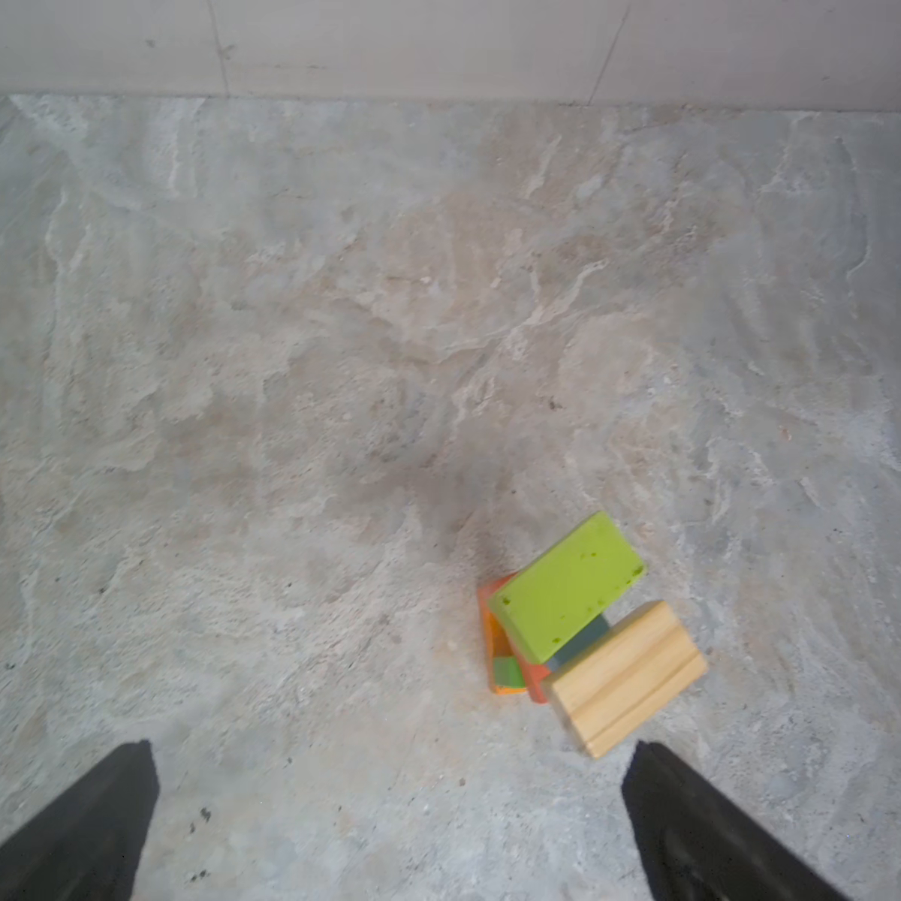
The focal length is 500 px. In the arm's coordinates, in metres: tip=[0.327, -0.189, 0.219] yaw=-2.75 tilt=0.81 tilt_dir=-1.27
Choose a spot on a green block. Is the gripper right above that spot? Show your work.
Green block: pixel (583, 574)
Spot straight below the gripper: (351, 704)
Offset right in the image ≈ 0.090 m
Offset up in the image ≈ 0.050 m
Image right, in the arm's axes = (cos(yaw), sin(yaw)) = (cos(-2.75), sin(-2.75)) = (-0.924, -0.382)
Image up, in the arm's axes = (-sin(yaw), cos(yaw)) = (0.382, -0.924)
Move = offset right × image right + offset up × image up = 0.090 × (-0.924, -0.382) + 0.050 × (0.382, -0.924) = (-0.064, -0.081) m
Target = tip + move = (0.327, -0.189) + (-0.064, -0.081) = (0.263, -0.270) m
Distance to move = √((-0.064)² + (-0.081)²) = 0.103 m
Lined up (within 0.02 m)? 0.103 ≥ 0.02, so no
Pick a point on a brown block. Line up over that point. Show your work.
Brown block: pixel (622, 680)
Spot straight below the gripper: (351, 704)
Offset right in the image ≈ 0.101 m
Offset up in the image ≈ 0.012 m
Image right, in the arm's axes = (cos(yaw), sin(yaw)) = (cos(-2.75), sin(-2.75)) = (-0.924, -0.382)
Image up, in the arm's axes = (-sin(yaw), cos(yaw)) = (0.382, -0.924)
Move = offset right × image right + offset up × image up = 0.101 × (-0.924, -0.382) + 0.012 × (0.382, -0.924) = (-0.089, -0.050) m
Target = tip + move = (0.327, -0.189) + (-0.089, -0.050) = (0.238, -0.239) m
Distance to move = √((-0.089)² + (-0.050)²) = 0.102 m
Lined up before moving (within 0.02 m)? 0.102 ≥ 0.02, so no
